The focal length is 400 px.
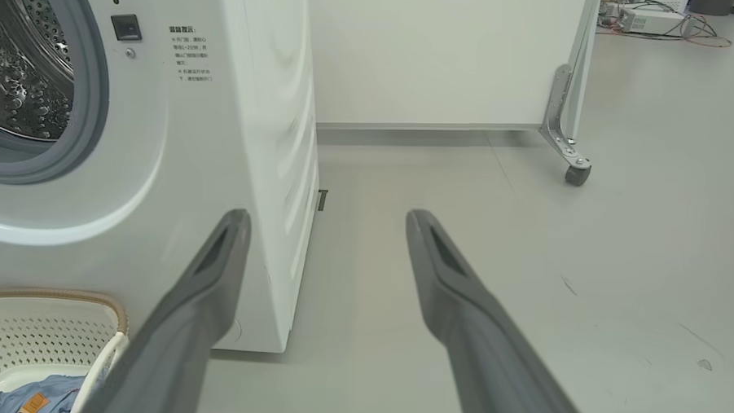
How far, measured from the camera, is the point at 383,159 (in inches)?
41.16

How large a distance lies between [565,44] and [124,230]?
957 mm

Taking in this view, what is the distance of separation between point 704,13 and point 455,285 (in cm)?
330.8

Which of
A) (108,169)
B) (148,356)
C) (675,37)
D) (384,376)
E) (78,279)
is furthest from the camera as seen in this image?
(675,37)

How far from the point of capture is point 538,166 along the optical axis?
1.042 meters

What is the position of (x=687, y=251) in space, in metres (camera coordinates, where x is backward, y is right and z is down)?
(-0.810, 0.582, 0.080)

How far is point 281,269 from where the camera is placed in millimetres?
512

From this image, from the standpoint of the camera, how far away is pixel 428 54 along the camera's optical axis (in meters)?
0.937

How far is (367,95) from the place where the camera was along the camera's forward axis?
39.29 inches

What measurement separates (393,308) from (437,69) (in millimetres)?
581

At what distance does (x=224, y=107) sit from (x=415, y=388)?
1.442ft

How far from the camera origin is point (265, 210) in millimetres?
420

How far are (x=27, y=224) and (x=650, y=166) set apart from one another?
4.139ft

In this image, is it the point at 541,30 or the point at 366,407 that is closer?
the point at 366,407

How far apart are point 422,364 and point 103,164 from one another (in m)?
0.480

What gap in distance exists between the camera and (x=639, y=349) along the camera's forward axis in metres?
0.630

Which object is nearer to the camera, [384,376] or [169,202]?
[169,202]

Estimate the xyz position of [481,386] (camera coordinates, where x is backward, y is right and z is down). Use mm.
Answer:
(-74, 19, 31)

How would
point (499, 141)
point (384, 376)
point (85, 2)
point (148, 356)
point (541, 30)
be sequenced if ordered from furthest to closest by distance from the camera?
point (499, 141) → point (541, 30) → point (384, 376) → point (85, 2) → point (148, 356)

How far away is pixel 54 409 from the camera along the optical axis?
1.354ft

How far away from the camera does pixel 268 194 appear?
1.394ft

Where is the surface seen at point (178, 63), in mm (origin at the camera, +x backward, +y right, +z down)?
(-301, -152, -116)

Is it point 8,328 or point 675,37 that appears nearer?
point 8,328
